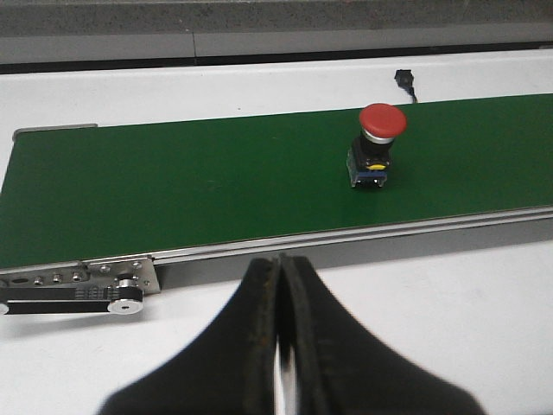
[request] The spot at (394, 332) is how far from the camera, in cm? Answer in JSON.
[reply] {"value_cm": 38.5}
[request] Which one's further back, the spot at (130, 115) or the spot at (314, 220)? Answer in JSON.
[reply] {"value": "spot at (130, 115)"}
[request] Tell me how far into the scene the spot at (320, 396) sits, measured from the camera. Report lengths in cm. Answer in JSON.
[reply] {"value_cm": 6.3}
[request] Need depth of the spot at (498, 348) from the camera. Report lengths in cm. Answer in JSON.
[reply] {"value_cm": 38.1}
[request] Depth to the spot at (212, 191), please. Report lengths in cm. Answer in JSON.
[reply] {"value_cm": 38.2}
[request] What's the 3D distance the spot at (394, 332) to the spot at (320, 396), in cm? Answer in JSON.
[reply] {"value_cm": 35.1}
